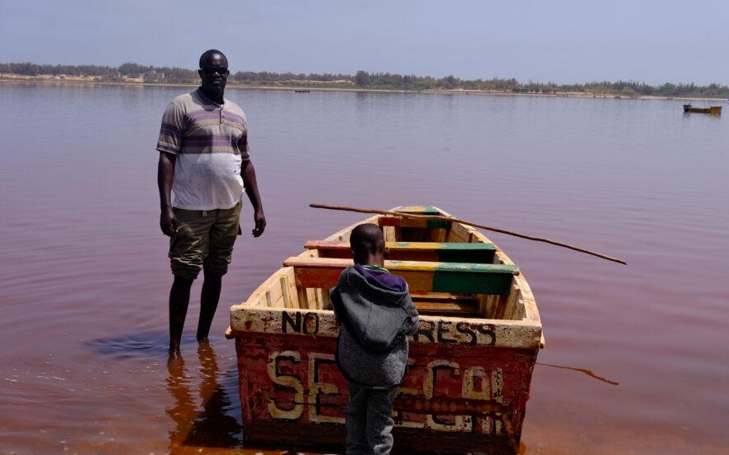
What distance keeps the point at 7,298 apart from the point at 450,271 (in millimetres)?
4414

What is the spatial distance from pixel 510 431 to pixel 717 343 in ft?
10.1

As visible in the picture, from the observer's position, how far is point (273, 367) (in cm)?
354

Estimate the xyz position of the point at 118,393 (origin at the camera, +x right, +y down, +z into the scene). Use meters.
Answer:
(-1.62, 1.09, 4.52)

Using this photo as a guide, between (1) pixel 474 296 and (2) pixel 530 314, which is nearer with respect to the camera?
(2) pixel 530 314

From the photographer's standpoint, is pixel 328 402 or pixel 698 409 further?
pixel 698 409

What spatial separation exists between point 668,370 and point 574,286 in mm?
2098

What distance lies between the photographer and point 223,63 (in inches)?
187

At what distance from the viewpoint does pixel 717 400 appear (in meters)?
4.65

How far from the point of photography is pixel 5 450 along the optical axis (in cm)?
369

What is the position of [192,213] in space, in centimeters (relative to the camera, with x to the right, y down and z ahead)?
(-117, -10, 471)

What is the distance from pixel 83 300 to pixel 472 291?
395 cm

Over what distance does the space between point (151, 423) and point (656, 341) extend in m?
4.10

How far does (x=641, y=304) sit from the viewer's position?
663 centimetres

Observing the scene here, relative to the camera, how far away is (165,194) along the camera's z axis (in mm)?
4547

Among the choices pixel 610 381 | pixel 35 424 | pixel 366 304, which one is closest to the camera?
pixel 366 304

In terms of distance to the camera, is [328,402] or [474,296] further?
[474,296]

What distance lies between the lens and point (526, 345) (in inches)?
131

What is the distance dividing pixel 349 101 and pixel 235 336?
66437 millimetres

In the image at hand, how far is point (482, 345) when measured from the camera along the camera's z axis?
335 cm

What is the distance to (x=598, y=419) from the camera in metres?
4.32

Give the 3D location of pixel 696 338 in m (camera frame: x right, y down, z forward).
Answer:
(2.87, 0.96, 5.80)

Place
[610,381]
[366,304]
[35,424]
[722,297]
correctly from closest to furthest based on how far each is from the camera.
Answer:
[366,304]
[35,424]
[610,381]
[722,297]
